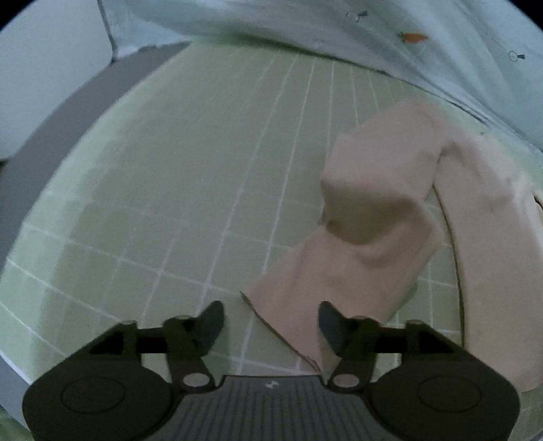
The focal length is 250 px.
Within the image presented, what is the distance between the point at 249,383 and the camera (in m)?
0.06

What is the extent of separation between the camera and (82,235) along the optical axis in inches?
7.07

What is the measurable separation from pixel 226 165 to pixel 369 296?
0.17 m

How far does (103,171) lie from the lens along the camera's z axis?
0.22 meters

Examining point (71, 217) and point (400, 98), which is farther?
point (400, 98)

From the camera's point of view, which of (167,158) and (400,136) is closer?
(167,158)

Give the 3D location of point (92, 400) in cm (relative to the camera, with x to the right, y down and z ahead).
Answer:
(-4.4, 3.9, 4.1)

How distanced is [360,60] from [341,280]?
1.632 feet

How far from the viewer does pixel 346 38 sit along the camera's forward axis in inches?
15.21

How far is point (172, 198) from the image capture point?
20.6cm

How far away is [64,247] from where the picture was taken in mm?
172

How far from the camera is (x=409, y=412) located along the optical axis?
1.66 inches

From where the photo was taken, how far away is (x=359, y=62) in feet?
1.36

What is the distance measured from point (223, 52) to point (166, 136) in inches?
11.91

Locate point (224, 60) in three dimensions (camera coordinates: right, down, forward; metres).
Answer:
(-0.088, -0.334, 0.373)

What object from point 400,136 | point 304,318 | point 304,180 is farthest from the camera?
point 400,136

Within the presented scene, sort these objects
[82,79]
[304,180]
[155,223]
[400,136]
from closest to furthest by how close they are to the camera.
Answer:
[155,223] → [304,180] → [400,136] → [82,79]

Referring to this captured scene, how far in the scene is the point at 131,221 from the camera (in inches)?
7.53

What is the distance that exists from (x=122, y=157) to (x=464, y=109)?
0.70m

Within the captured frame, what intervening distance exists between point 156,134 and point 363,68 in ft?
1.45

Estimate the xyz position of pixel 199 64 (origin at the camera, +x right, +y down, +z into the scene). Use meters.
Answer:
(-0.131, -0.320, 0.362)

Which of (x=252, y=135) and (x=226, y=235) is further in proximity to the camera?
(x=252, y=135)

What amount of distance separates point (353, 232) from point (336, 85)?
0.982 feet
